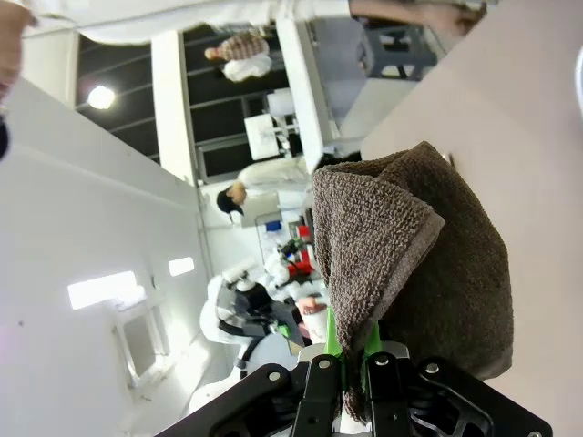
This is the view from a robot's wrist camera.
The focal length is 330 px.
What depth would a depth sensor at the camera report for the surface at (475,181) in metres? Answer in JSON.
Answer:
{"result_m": 0.41}
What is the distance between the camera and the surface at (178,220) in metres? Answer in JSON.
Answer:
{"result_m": 4.70}
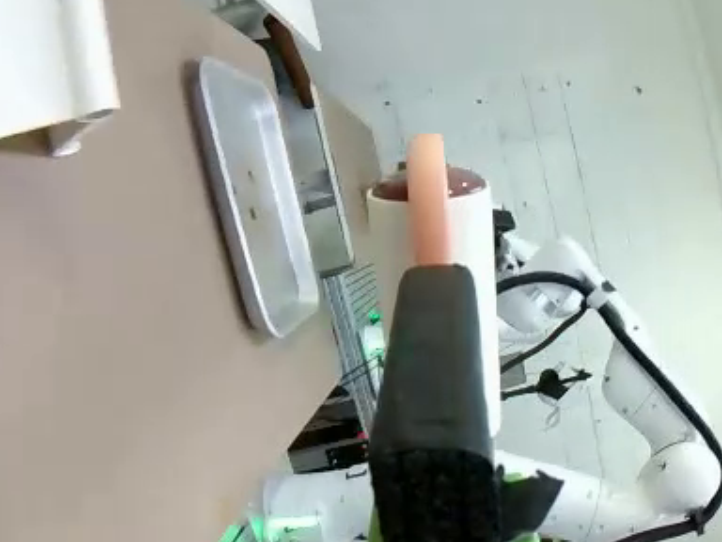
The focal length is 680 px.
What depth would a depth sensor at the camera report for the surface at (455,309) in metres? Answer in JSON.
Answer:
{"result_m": 0.13}
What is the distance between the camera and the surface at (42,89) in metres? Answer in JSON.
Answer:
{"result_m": 0.39}
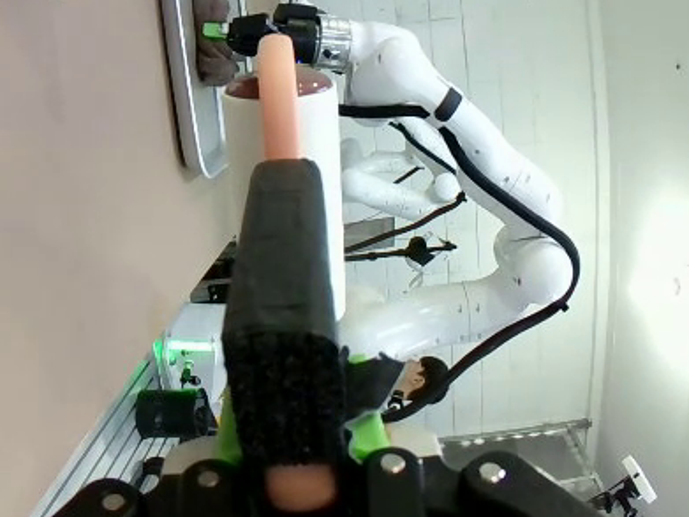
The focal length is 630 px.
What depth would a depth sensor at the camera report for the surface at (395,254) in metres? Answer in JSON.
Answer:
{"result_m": 2.88}
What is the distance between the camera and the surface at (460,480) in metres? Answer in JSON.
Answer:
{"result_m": 0.10}
